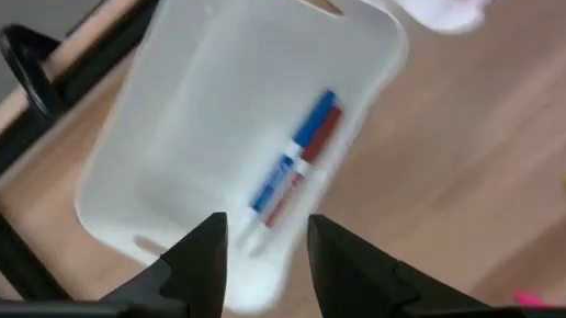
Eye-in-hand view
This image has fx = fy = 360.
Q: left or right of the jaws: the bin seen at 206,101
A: left
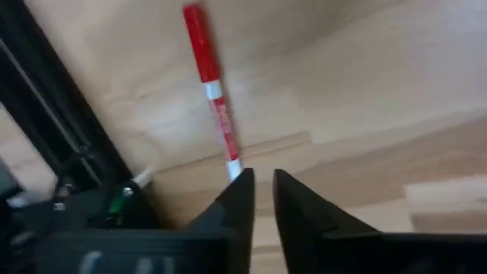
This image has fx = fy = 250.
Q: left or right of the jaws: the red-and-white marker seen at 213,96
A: left
